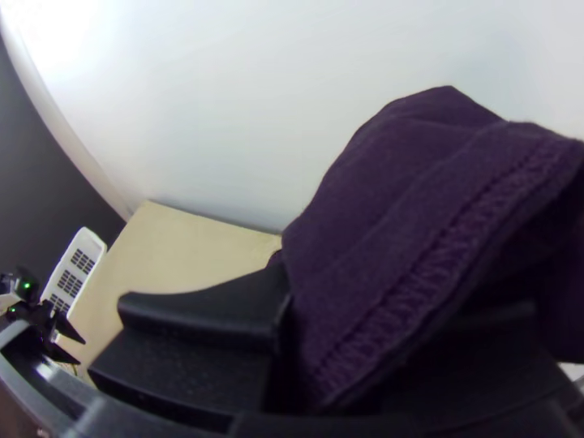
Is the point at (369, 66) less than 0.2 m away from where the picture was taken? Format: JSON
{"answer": false}
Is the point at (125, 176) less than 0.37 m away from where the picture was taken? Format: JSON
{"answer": false}
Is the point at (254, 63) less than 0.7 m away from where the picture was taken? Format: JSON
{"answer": true}
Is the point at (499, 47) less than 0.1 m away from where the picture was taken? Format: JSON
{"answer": false}
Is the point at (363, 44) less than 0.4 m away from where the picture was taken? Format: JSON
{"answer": true}
